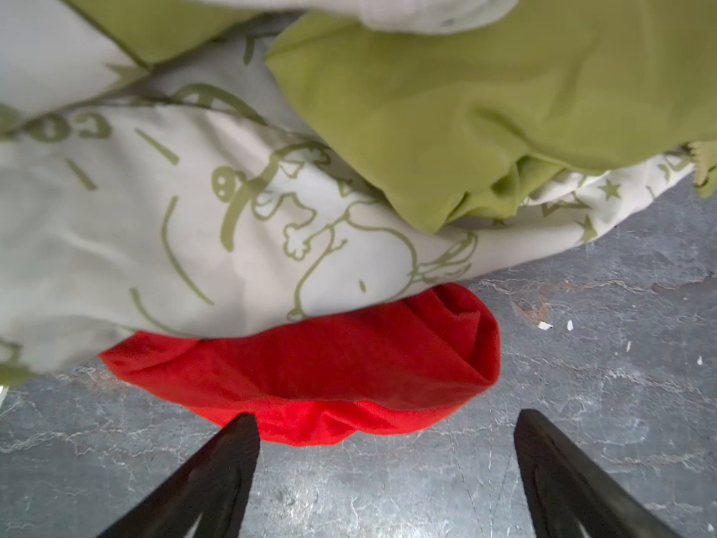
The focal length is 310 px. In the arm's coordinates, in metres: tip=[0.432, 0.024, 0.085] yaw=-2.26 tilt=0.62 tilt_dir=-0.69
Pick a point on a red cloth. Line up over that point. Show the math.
Red cloth: at (377, 370)
Spot straight below the gripper: (386, 402)
Offset right in the picture ≈ -0.002 m
Offset up in the picture ≈ 0.019 m
Picture right, in the arm's axes = (cos(yaw), sin(yaw)) = (cos(-2.26), sin(-2.26)) = (-0.636, -0.772)
Picture up, in the arm's axes = (-sin(yaw), cos(yaw)) = (0.772, -0.636)
Move = offset right × picture right + offset up × picture up = -0.002 × (-0.636, -0.772) + 0.019 × (0.772, -0.636) = (0.016, -0.011) m
Goal = tip + move = (0.432, 0.024) + (0.016, -0.011) = (0.448, 0.013) m
Length of the move = √(0.016² + (-0.011)²) = 0.019 m
Lined up before moving (within 0.02 m)? 0.019 < 0.02, so yes
